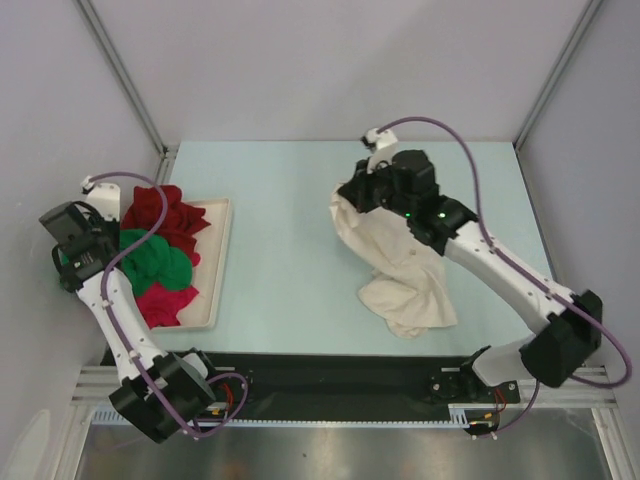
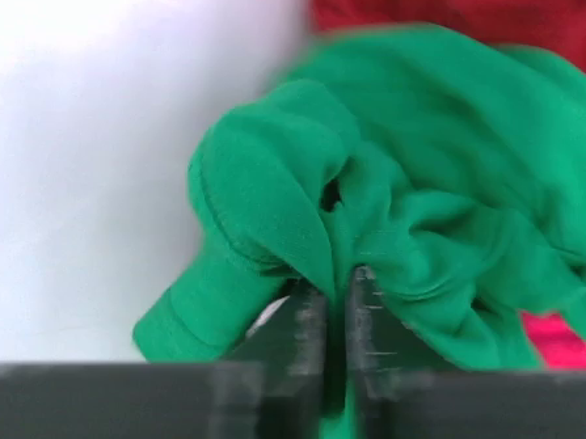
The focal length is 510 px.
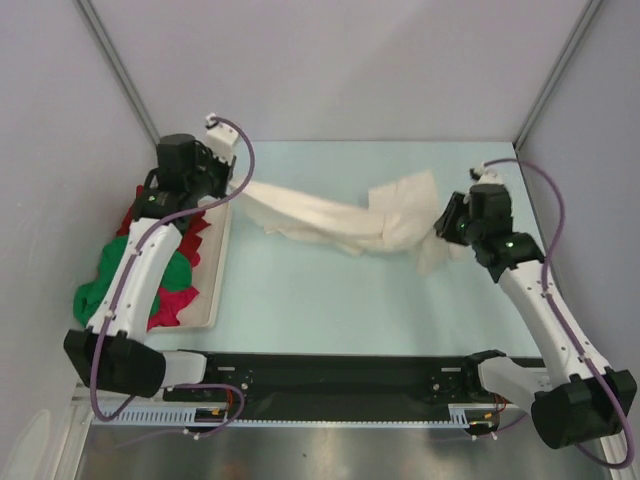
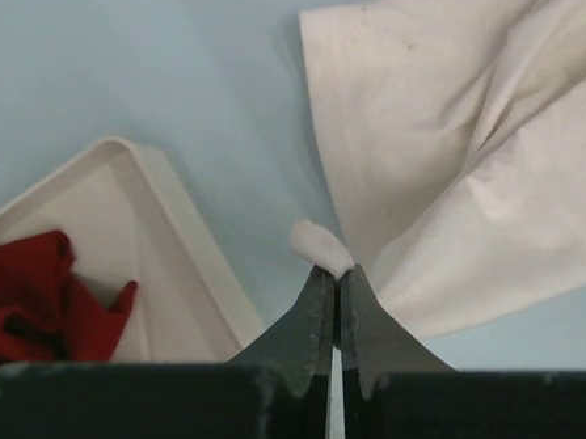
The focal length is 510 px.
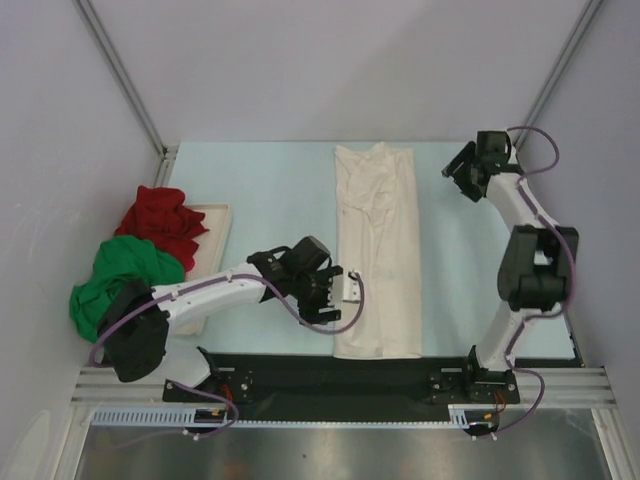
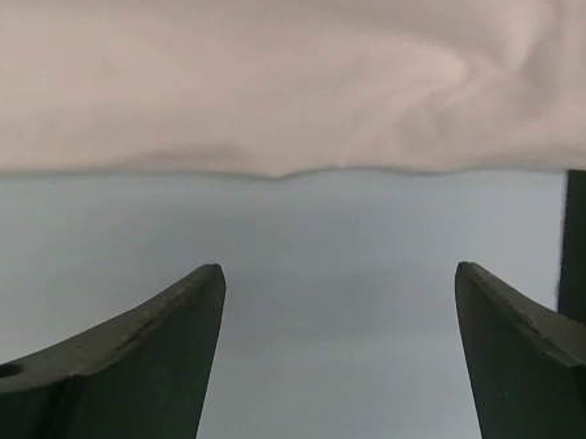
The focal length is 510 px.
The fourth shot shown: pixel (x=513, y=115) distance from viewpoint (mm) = 271
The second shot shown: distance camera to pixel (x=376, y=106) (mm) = 196
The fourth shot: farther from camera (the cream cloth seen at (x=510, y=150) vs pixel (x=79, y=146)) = pixel (x=79, y=146)
